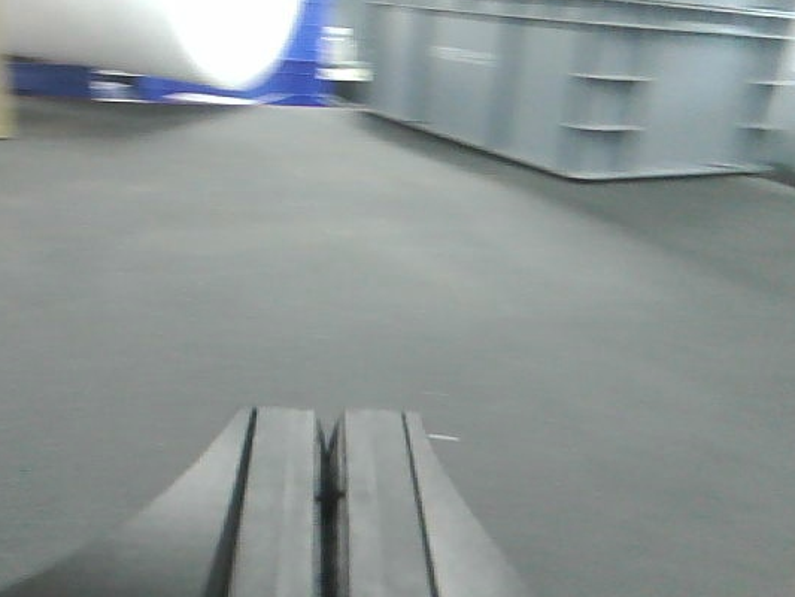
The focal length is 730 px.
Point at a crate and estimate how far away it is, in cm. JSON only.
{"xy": [579, 87], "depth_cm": 94.0}
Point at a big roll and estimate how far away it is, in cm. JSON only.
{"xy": [218, 32], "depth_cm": 113.9}
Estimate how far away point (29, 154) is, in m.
0.88
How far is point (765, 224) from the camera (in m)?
0.86
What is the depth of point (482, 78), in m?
1.11
